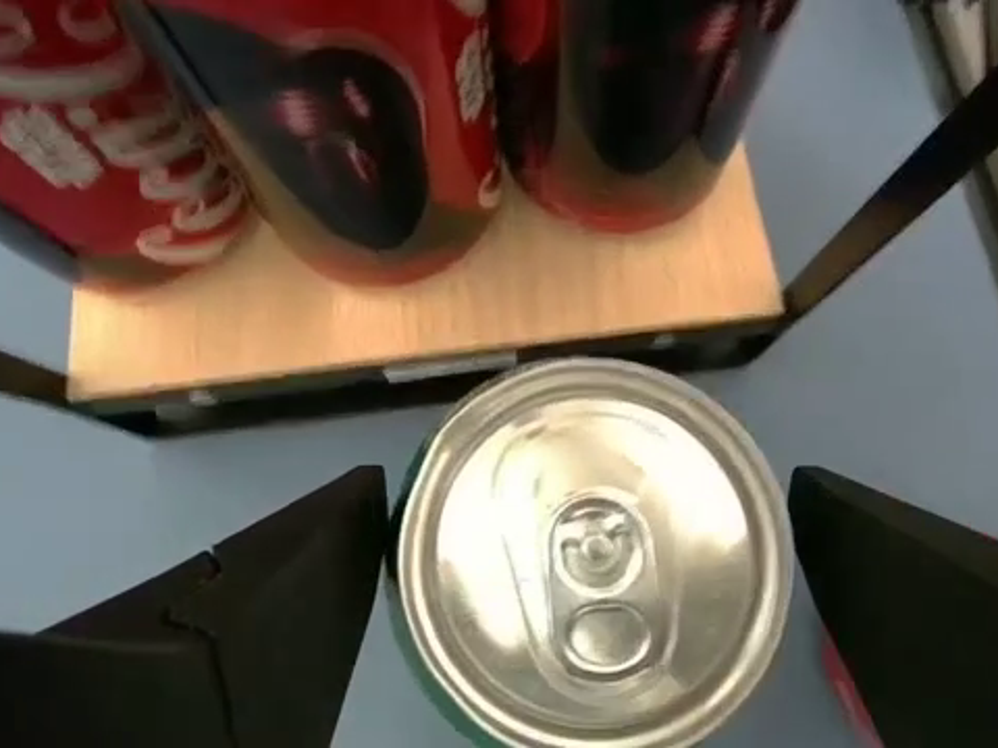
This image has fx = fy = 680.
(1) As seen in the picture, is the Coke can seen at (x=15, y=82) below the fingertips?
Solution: No
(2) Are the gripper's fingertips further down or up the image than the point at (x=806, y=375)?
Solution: Down
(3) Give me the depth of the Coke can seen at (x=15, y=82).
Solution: Approx. 11.1 centimeters
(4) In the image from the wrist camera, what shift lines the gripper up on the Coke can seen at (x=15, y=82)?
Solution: 9.6 centimeters to the left, 6.4 centimeters up
